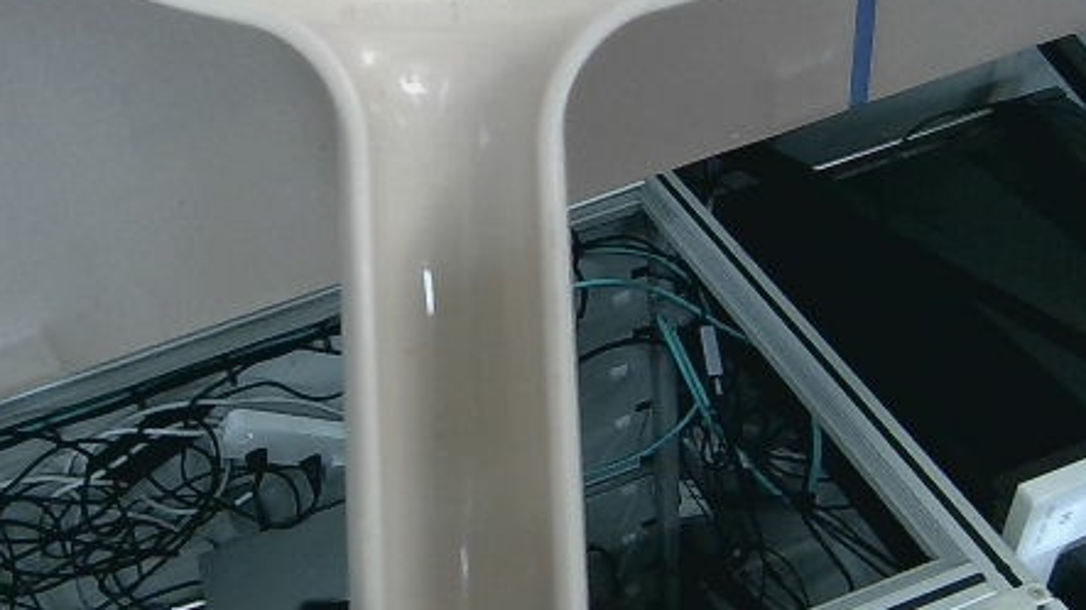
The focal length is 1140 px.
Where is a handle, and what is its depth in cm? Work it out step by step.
Pixel: (464, 466)
Endpoints: (351, 442), (576, 435)
Apparent span = sqrt((576 - 351)^2 + (442 - 435)^2) = 225 px
Real span: about 3.0 cm
Depth = focal length * real span / apparent span = 1140 * 3.0 / 225 = 15.2 cm
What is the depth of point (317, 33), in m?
0.166
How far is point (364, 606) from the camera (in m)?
0.143
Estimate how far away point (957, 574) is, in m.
0.772
